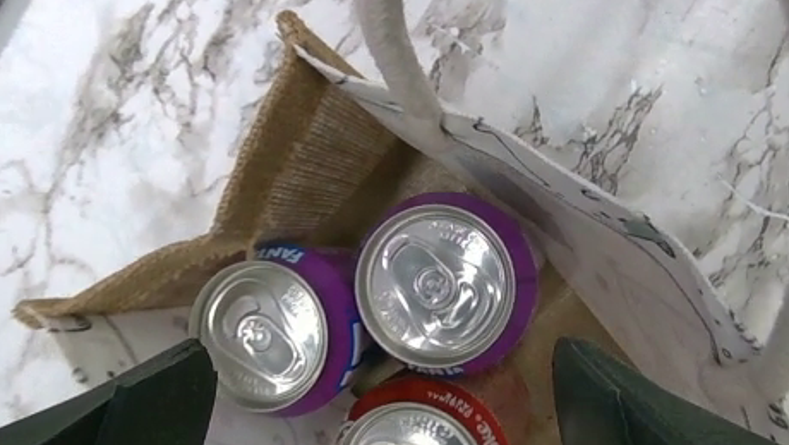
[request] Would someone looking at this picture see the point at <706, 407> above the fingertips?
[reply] No.
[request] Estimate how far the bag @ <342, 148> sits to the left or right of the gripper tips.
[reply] Left 1.9 centimetres.
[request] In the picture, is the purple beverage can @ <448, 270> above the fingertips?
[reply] Yes.
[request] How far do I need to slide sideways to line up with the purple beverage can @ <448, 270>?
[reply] Right 1.9 centimetres.
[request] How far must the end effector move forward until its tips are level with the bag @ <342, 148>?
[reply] Approx. 11.9 centimetres.
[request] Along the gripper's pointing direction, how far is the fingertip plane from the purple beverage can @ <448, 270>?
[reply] Approx. 6.1 centimetres.
